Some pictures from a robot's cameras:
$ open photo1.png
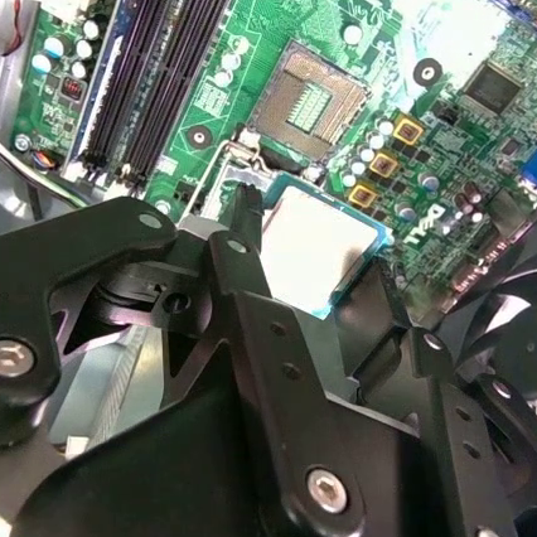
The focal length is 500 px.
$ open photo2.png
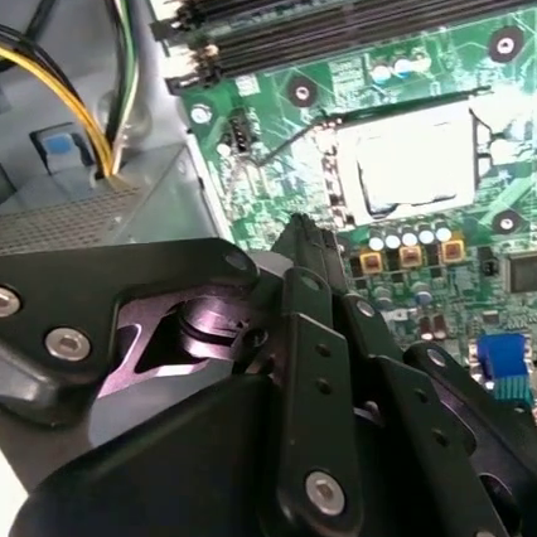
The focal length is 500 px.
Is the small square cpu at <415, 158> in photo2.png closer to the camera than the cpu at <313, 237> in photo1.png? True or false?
False
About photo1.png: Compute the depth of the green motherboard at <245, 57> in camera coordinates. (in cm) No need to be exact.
21cm
